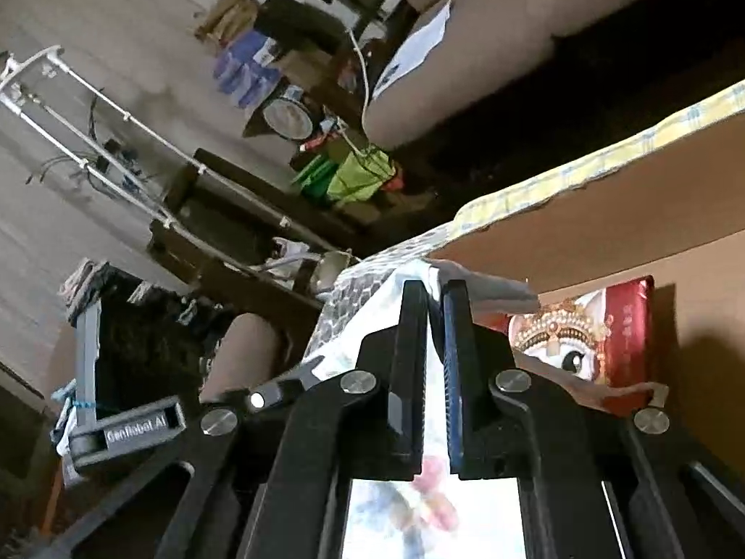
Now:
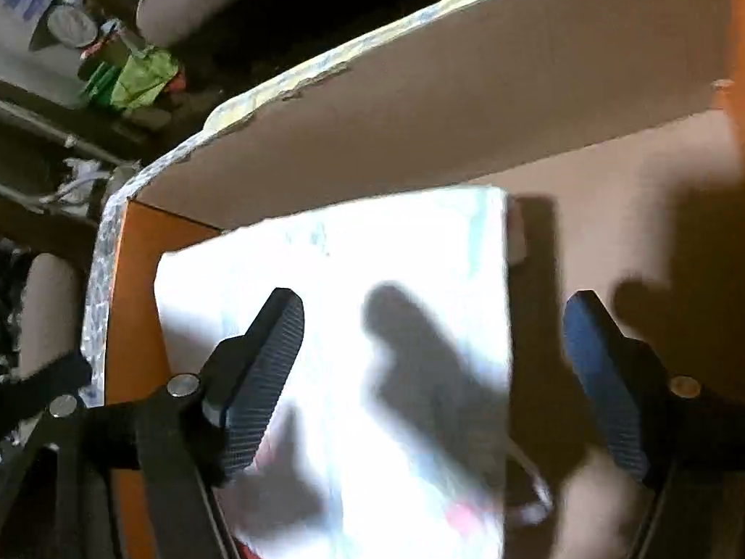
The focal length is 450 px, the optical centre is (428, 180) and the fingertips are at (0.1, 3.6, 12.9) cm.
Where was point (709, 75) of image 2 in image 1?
out of view
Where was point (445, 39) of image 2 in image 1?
[665, 159]
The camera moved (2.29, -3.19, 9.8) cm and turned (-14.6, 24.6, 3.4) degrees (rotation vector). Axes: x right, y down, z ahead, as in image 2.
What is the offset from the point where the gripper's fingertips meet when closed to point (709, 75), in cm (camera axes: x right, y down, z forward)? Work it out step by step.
Match in image 1: out of view, so can't triangulate
Depth ≈ 13.2 cm
Right of the camera ≈ 9.9 cm
Down from the camera ≈ -3.7 cm
Offset = (right, down, depth) − fingertips = (9.9, -3.7, 13.2) − (0.1, 3.6, 12.9) = (9.8, -7.3, 0.3) cm
Between the fingers? no
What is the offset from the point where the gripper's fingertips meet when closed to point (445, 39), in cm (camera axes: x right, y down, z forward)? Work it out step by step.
Match in image 1: (665, 159)
Lens distortion: too large to triangulate
Depth ≈ 12.4 cm
Right of the camera = (x − centre x) × depth / focal length = (445 − 428) × 12.4 / 450 = 0.5 cm
Down from the camera = (y − centre y) × depth / focal length = (39 − 180) × 12.4 / 450 = -3.9 cm
Offset = (right, down, depth) − fingertips = (0.5, -3.9, 12.4) − (0.1, 3.6, 12.9) = (0.4, -7.5, -0.5) cm
Between the fingers? no
